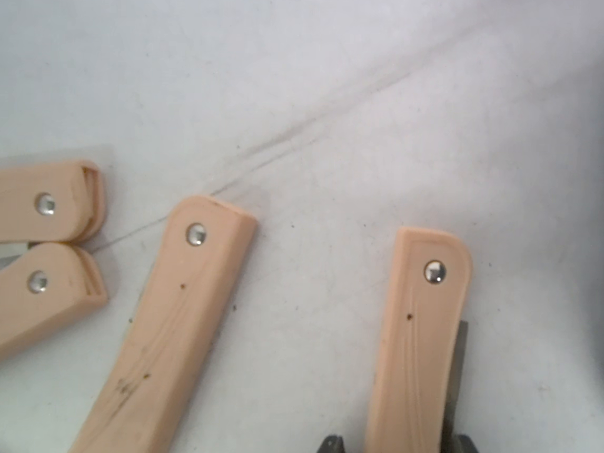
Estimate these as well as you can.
Q: Could you estimate how far the spot at pixel (374, 306) is from the camera? Answer in a sentence.
A: The spot at pixel (374, 306) has a depth from the camera of 9.4 cm.
Q: Could you estimate how far the spot at pixel (314, 291) is from the camera? Answer in a sentence.
A: The spot at pixel (314, 291) has a depth from the camera of 9.9 cm.
Q: Could you estimate how far the spot at pixel (289, 6) is from the camera? Answer in a sentence.
A: The spot at pixel (289, 6) has a depth from the camera of 11.3 cm.
Q: Could you estimate how far the spot at pixel (325, 203) is from the camera? Answer in a sentence.
A: The spot at pixel (325, 203) has a depth from the camera of 10.2 cm.
Q: Could you estimate how far the spot at pixel (416, 430) is from the camera? Answer in a sentence.
A: The spot at pixel (416, 430) has a depth from the camera of 7.6 cm.
